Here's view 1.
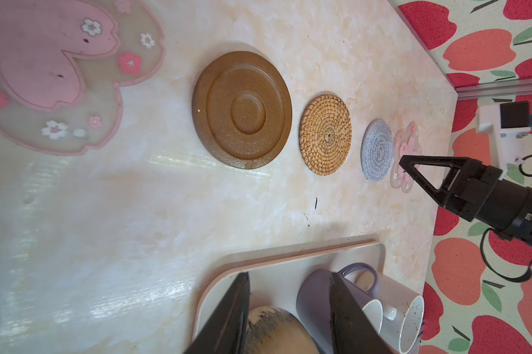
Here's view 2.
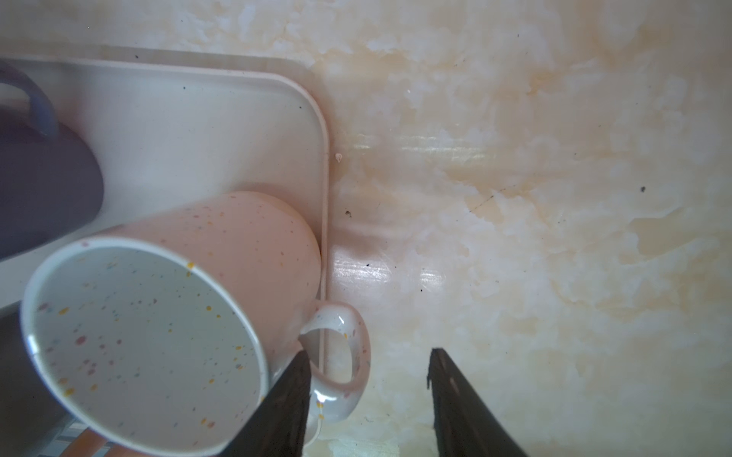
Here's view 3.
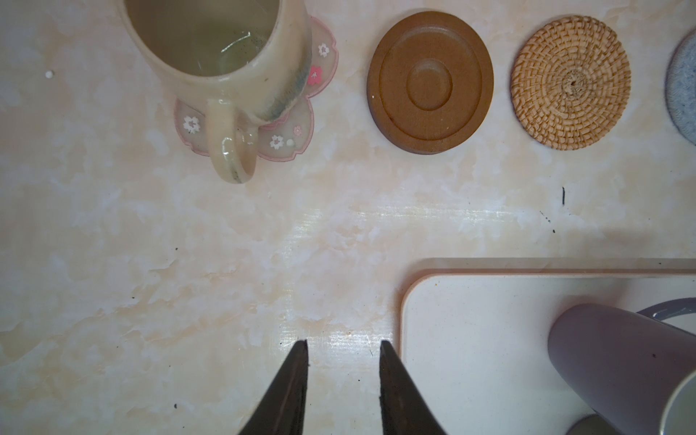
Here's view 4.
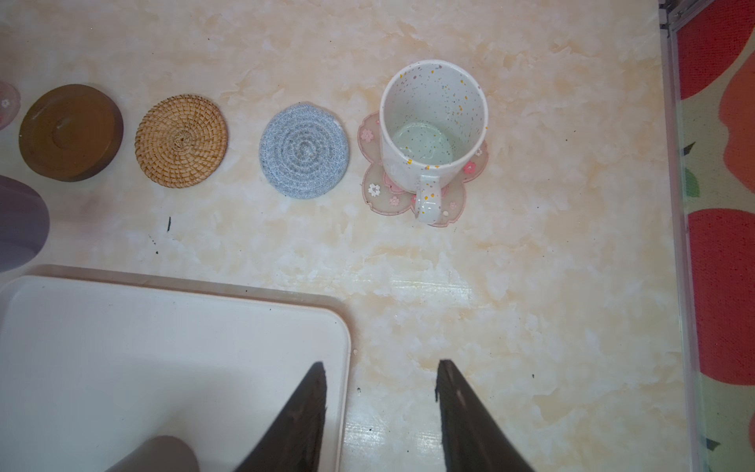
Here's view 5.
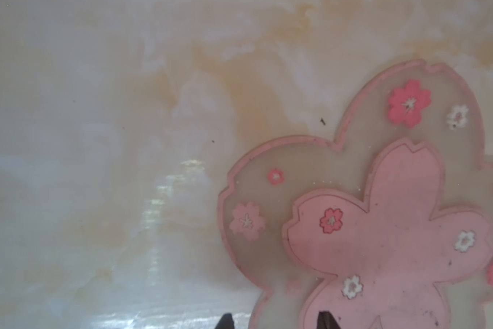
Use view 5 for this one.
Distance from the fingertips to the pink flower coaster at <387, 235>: 6.3 cm.
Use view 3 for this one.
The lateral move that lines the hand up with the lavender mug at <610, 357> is 20.3 cm right.
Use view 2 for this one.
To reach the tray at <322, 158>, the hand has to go left.
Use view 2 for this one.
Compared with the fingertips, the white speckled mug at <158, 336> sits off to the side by 10.2 cm left.
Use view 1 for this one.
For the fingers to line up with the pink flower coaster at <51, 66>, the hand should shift 15.1 cm left.
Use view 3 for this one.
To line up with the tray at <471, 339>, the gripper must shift right.
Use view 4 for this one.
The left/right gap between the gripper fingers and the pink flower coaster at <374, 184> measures 0.5 cm left.
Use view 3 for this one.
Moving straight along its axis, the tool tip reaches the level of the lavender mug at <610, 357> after 5.4 cm.
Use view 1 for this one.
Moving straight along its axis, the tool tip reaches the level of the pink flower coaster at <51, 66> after 8.7 cm.
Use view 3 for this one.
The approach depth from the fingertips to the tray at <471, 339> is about 9.4 cm.
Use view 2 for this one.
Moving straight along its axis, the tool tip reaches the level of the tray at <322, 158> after 9.8 cm.
